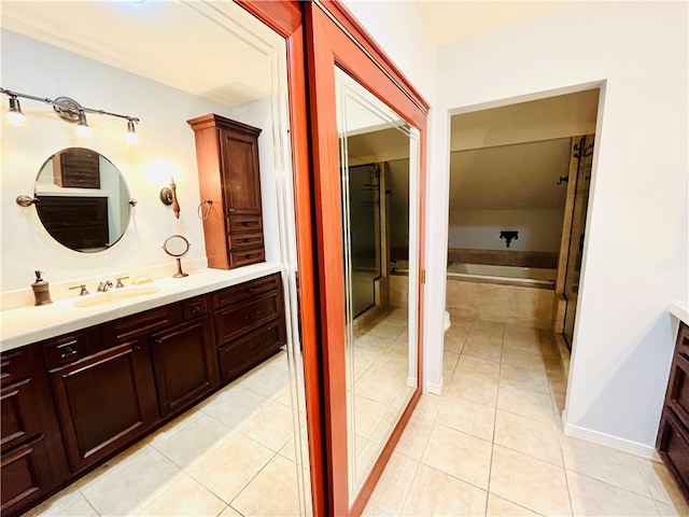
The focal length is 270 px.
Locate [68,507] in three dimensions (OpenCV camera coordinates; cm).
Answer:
(-123, 111, 120)

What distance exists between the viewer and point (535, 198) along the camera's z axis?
3641mm

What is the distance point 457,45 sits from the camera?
1678mm

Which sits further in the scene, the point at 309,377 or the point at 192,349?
the point at 192,349

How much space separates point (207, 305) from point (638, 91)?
2.49m

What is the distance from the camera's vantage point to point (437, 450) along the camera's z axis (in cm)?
160

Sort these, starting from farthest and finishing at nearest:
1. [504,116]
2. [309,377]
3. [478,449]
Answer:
[504,116], [478,449], [309,377]

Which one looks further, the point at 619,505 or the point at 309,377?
the point at 619,505

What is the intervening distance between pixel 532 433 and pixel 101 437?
2440mm

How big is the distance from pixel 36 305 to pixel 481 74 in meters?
2.53

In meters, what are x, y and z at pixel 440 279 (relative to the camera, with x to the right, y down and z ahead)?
(0.70, 0.15, 1.97)

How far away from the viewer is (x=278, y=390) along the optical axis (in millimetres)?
1232

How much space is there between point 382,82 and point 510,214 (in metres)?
3.74

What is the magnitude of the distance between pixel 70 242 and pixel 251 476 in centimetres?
147

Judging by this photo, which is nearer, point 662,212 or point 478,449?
point 662,212

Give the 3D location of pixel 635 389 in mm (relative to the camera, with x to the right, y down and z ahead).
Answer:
(1634, 734, 1509)

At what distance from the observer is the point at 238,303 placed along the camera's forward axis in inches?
57.7

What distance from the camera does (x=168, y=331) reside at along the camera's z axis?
1519 mm

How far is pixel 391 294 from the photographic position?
7.78ft

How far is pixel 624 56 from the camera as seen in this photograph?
1333mm

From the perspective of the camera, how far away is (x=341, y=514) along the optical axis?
3.67 feet

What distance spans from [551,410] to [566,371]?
23.9 inches

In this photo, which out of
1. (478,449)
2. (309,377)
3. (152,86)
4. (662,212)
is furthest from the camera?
(478,449)
